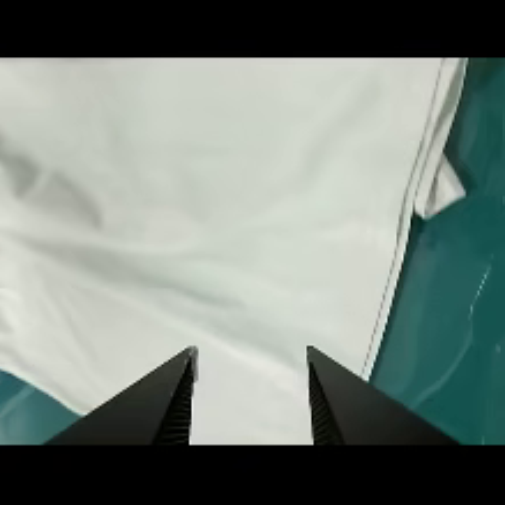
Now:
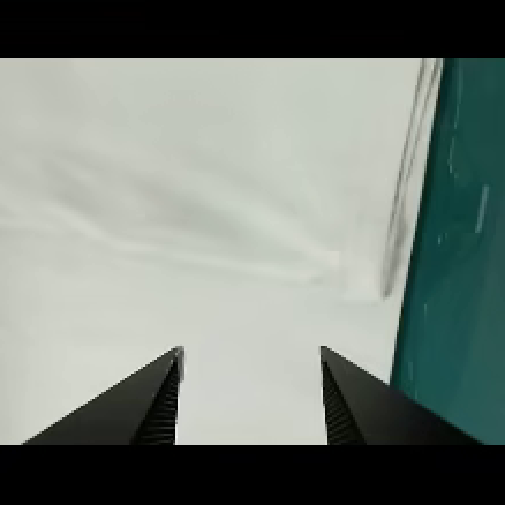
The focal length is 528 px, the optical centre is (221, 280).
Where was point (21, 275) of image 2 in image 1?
[139, 283]
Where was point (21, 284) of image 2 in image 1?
[138, 291]
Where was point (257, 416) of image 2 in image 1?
hidden
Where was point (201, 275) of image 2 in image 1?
[293, 291]
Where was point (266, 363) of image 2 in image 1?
hidden
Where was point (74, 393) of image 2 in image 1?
hidden
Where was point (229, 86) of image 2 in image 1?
[330, 135]
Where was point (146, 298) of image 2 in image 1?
[243, 309]
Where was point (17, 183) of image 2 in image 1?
[145, 207]
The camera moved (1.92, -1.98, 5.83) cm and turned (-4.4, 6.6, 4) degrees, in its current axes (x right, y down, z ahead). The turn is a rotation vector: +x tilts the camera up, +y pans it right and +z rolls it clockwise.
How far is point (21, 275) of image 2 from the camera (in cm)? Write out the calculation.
In image 1: (139, 283)
Lens distortion: small
With the camera's turn undone = (139, 283) rotated by (4.4, -6.6, -4) degrees = (74, 250)
Disparity in x = 74 - 21 = 53 px
Pixels from centre = 74 - 221 = -147 px
Depth = (focal length × move right - pixels from centre × move ahead) / disparity = (528 × 1.92 - (-147) × 5.83) / 53 = (1013.76 - (-857.01)) / 53 = 1870.77 / 53 = 35.3 cm
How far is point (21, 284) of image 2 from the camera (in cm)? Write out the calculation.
In image 1: (138, 291)
Lens distortion: small
With the camera's turn undone = (138, 291) rotated by (4.4, -6.6, -4) degrees = (74, 258)
Disparity in x = 74 - 21 = 53 px
Pixels from centre = 74 - 221 = -147 px
Depth = (focal length × move right - pixels from centre × move ahead) / disparity = (528 × 1.92 - (-147) × 5.83) / 53 = (1013.76 - (-857.01)) / 53 = 1870.77 / 53 = 35.3 cm
